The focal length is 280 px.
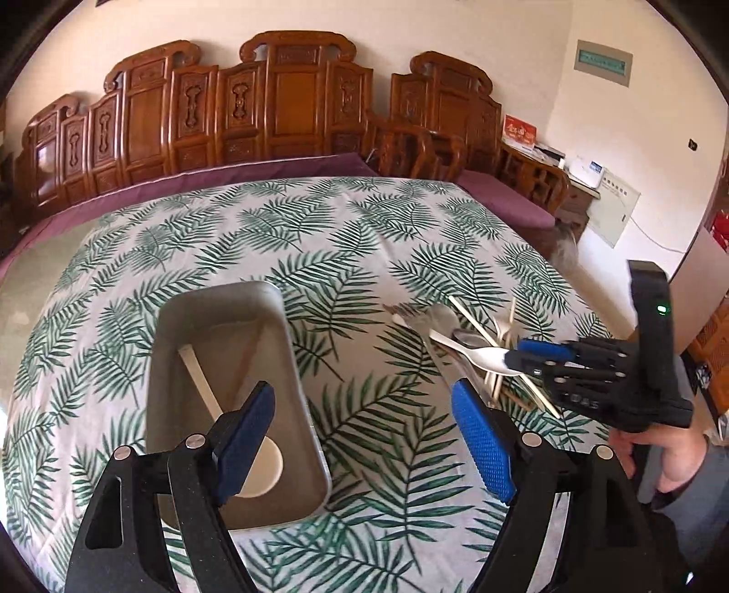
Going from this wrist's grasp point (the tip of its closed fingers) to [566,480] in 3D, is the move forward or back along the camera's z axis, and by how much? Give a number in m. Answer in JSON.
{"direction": "back", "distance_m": 0.075}

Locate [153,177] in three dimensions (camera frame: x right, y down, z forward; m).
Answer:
(-0.947, -0.600, 0.889)

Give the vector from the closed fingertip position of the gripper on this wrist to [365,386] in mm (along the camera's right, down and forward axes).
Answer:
(1, 35, 122)

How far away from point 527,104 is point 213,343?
6.739 feet

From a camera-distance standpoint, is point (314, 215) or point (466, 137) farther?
point (466, 137)

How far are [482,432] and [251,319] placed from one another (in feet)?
0.828

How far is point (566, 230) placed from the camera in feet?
4.496

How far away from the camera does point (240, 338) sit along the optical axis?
0.871 ft

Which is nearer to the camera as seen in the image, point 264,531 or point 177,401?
point 264,531

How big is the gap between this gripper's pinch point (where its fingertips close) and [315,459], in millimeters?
104

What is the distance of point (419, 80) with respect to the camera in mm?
1024

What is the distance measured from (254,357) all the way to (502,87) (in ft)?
6.140

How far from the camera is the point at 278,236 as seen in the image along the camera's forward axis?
41.0cm

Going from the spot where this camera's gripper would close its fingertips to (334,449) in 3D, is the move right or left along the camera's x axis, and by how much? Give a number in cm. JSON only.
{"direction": "left", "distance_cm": 2.4}

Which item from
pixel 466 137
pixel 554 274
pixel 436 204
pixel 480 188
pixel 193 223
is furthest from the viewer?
pixel 466 137

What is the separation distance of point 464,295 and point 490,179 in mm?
1228

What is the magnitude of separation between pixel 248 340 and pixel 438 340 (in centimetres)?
19.8

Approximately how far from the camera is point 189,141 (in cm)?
87.5

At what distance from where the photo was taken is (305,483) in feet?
0.596

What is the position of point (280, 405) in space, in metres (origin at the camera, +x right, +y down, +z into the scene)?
(-0.072, 0.082, 0.226)

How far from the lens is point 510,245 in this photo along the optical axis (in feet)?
1.666

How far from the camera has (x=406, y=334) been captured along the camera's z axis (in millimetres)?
304

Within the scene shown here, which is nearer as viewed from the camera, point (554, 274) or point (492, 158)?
point (554, 274)

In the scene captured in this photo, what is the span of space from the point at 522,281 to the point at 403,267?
0.214 m

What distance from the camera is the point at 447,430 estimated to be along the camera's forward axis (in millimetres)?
229

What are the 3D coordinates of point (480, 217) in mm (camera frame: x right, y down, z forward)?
(270, -214, 584)

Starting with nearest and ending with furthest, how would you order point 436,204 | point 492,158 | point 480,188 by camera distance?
point 436,204
point 480,188
point 492,158
